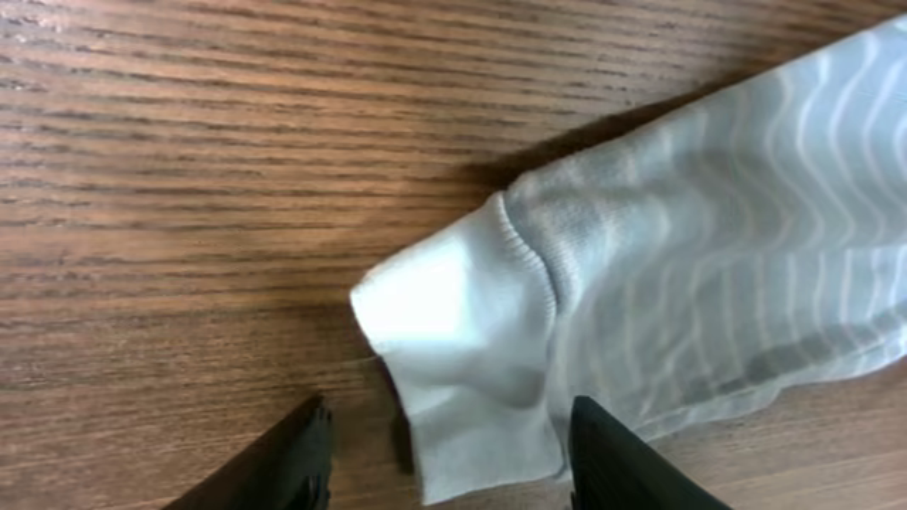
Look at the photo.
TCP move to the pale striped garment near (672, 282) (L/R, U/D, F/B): right 5.3cm, up 1.8cm, forward 2.5cm
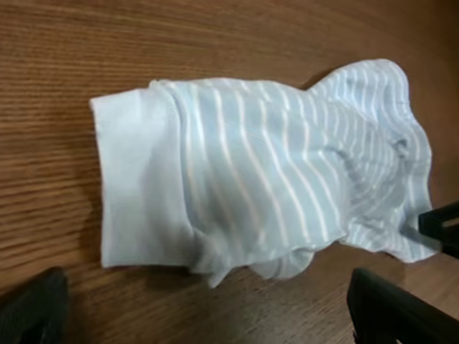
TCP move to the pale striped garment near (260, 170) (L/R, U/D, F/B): right 2.2cm, up 1.5cm, forward 4.8cm
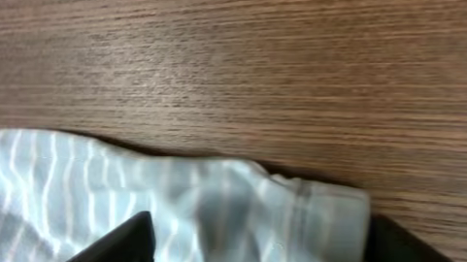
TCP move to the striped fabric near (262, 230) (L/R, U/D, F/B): left 0.1cm, down 0.7cm, forward 0.6cm
